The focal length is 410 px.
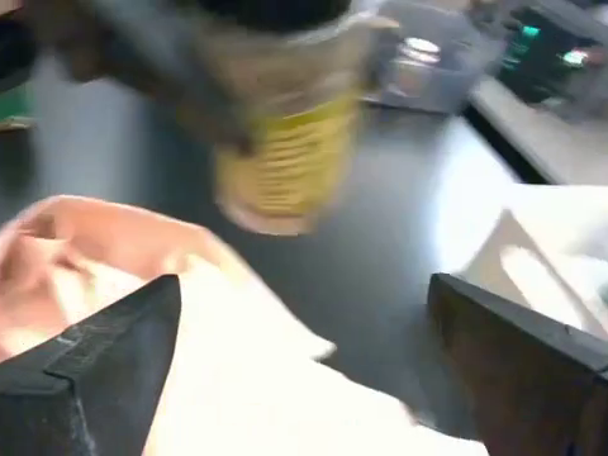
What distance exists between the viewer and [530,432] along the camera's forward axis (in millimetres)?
76

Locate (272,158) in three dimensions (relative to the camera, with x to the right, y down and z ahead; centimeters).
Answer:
(-1.0, -2.1, 12.8)

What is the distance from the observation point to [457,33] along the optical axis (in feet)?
1.874

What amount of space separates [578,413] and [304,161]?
0.092 meters

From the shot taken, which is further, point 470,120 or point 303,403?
point 470,120

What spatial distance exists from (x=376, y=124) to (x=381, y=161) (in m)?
0.072

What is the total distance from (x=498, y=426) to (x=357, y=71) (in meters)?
0.094

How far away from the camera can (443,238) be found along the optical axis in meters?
0.364

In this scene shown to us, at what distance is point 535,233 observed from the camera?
263 millimetres

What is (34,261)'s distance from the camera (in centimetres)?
19.3

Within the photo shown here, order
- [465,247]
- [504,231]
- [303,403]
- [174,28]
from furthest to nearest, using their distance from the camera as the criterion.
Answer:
[465,247] → [504,231] → [303,403] → [174,28]

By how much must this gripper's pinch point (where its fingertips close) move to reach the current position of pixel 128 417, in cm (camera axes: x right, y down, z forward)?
(-3.5, 1.8, -3.5)

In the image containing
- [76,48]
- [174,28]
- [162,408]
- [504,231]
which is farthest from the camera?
[504,231]

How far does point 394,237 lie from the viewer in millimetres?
348

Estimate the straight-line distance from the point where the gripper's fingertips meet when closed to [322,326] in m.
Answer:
0.166

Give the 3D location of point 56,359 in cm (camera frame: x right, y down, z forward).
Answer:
(-3.8, 2.0, 6.1)

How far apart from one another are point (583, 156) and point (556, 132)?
244 mm

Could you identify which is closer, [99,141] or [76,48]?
[76,48]

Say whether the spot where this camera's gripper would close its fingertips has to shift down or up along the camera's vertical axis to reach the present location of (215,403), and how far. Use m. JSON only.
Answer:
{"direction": "down", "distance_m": 0.068}

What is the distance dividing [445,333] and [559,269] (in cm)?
18.2

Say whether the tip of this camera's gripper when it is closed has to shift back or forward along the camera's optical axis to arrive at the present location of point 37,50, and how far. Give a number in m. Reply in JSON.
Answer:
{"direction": "forward", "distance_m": 0.027}

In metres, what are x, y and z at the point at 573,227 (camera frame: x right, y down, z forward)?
(0.220, -0.001, 0.350)

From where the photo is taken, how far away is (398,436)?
0.227 meters

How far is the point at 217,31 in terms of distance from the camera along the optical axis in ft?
0.345

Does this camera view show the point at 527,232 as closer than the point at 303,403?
No

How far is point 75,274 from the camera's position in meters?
0.210

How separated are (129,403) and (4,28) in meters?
0.130
